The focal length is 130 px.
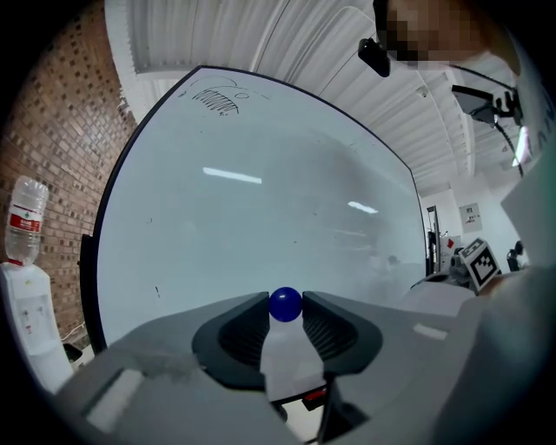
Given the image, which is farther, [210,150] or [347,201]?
[347,201]

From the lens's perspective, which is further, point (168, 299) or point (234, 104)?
point (234, 104)

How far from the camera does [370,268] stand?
28.0 cm

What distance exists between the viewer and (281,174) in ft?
0.77

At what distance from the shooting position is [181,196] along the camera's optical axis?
0.557 ft

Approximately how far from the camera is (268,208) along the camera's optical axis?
0.21 metres

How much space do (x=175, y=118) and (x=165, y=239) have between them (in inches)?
9.53

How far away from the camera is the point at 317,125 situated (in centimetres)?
30.8

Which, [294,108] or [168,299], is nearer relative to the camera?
[168,299]

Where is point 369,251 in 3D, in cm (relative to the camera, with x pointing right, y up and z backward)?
(22.3, -7.0, -28.7)

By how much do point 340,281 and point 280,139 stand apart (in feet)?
1.06

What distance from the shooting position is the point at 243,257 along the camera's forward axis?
188mm

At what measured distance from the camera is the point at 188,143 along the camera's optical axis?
0.18 metres

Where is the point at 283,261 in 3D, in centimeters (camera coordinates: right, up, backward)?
(0.5, -6.1, -20.8)

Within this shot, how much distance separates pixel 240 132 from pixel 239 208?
159mm

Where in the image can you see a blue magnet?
(285, 303)

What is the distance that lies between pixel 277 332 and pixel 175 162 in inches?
13.01

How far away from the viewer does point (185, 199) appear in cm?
17.2
